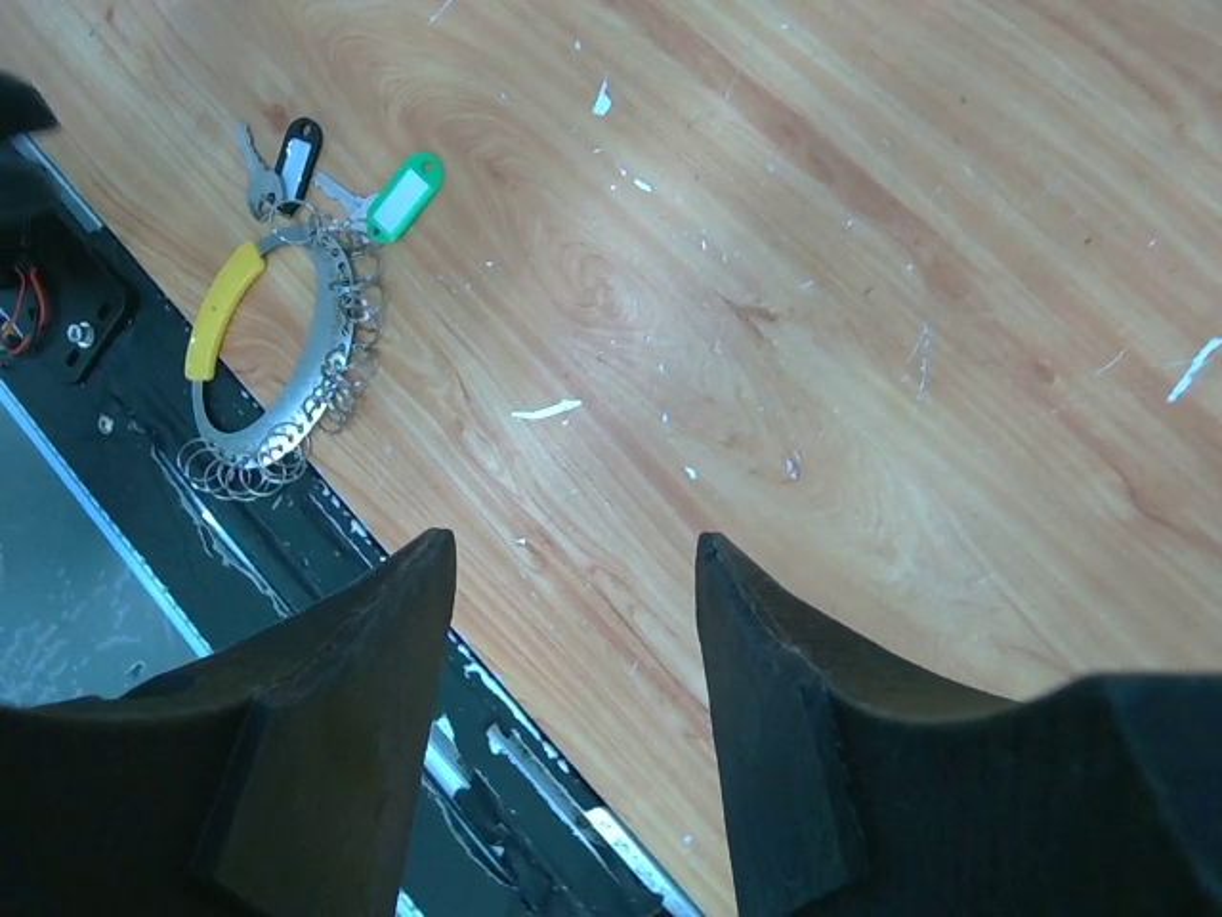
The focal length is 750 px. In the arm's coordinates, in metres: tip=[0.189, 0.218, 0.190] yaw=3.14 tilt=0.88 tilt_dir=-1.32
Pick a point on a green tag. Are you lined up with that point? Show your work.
Green tag: at (405, 197)
Going straight down, the gripper lands at: (709, 491)
Error right in the image ≈ -0.144 m
Error up in the image ≈ 0.137 m
Image right, in the arm's axes = (cos(yaw), sin(yaw)) = (cos(3.14), sin(3.14)) = (-1.000, 0.002)
Image up, in the arm's axes = (-sin(yaw), cos(yaw)) = (-0.002, -1.000)
Move = error right × image right + error up × image up = -0.144 × (-1.000, 0.002) + 0.137 × (-0.002, -1.000) = (0.144, -0.137) m
New position = tip + move = (0.189, 0.218) + (0.144, -0.137) = (0.333, 0.081) m
Distance to move = √(0.144² + (-0.137)²) = 0.199 m
Lined up (within 0.02 m)? 0.199 ≥ 0.02, so no
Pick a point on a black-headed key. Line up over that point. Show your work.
Black-headed key: at (296, 149)
Going straight down, the gripper lands at: (709, 491)
Error right in the image ≈ -0.206 m
Error up in the image ≈ 0.167 m
Image right, in the arm's axes = (cos(yaw), sin(yaw)) = (cos(3.14), sin(3.14)) = (-1.000, 0.002)
Image up, in the arm's axes = (-sin(yaw), cos(yaw)) = (-0.002, -1.000)
Move = error right × image right + error up × image up = -0.206 × (-1.000, 0.002) + 0.167 × (-0.002, -1.000) = (0.206, -0.167) m
New position = tip + move = (0.189, 0.218) + (0.206, -0.167) = (0.395, 0.051) m
Distance to move = √(0.206² + (-0.167)²) = 0.265 m
Lined up to begin with (within 0.02 m)? 0.265 ≥ 0.02, so no
